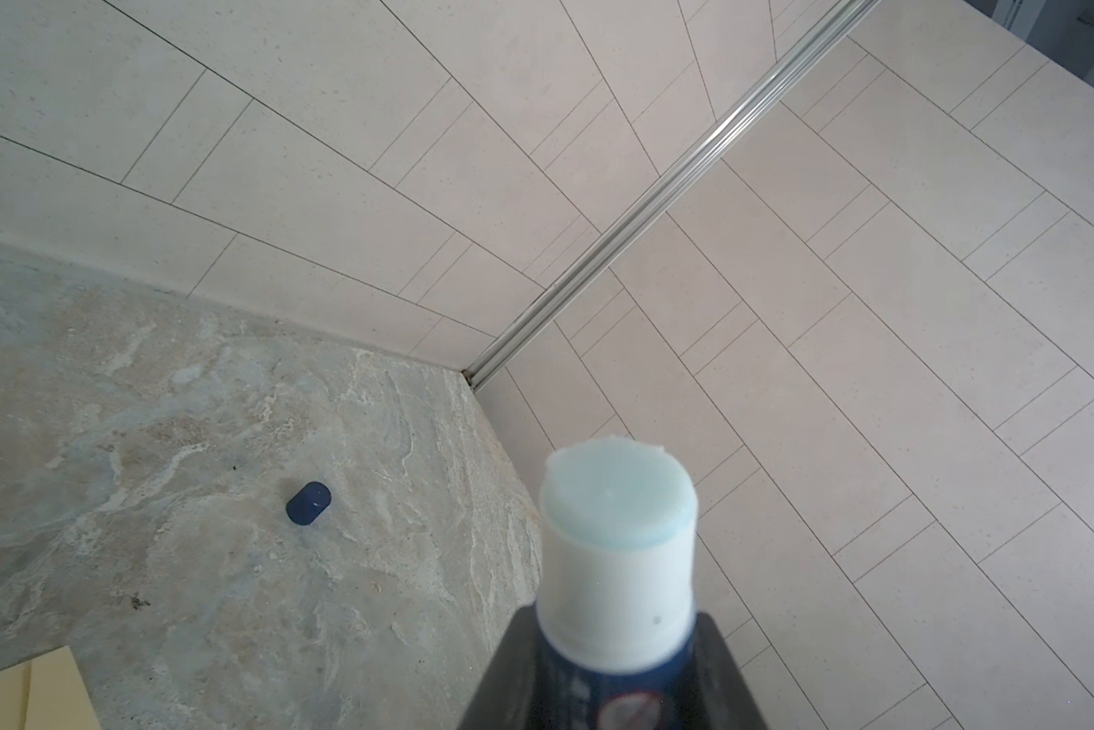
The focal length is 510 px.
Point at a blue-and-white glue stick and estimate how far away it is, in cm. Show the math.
Location: (620, 505)
Edges: (537, 601), (694, 605)
Size in pixels = √((694 - 537)² + (605 - 601)²) = 157 px
True size ≈ 2.4 cm
Distance = focal length · true size / size in pixels = 510 · 2.4 / 157 = 7.8 cm
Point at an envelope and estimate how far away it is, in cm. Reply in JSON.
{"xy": [17, 718], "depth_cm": 24.5}
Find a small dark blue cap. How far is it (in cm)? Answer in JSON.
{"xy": [314, 498], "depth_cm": 43.8}
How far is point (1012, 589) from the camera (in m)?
0.608
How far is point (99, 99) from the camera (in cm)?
38.7
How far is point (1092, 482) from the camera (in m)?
0.601
